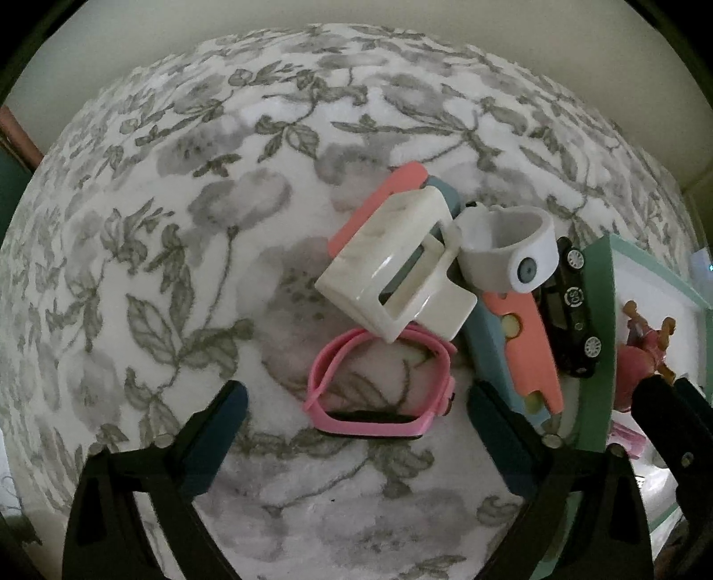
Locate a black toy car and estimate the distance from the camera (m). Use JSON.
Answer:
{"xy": [575, 307], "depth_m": 0.101}

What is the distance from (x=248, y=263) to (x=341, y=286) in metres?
0.074

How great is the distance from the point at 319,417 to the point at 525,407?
0.294 feet

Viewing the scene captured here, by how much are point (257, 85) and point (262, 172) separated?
4.86 inches

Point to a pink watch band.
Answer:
[378,383]

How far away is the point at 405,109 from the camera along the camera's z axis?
160mm

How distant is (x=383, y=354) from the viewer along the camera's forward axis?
124 millimetres

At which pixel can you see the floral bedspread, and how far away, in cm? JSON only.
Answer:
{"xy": [178, 222], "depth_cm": 14.0}

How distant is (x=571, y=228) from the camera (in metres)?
0.141

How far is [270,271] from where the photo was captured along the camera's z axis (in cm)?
13.3

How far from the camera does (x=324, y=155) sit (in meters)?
0.150

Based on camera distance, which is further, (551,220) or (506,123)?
(506,123)

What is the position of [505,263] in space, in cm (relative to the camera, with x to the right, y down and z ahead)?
(5.3, -1.5, 8.7)

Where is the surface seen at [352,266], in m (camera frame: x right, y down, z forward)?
(-0.001, -0.013, 0.085)

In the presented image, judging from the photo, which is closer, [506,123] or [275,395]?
[275,395]

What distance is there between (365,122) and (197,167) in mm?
121

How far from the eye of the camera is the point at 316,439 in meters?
0.114

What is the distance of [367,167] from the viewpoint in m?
0.148

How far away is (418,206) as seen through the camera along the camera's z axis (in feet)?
0.281

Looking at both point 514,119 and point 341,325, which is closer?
point 341,325

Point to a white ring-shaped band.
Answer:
(508, 250)
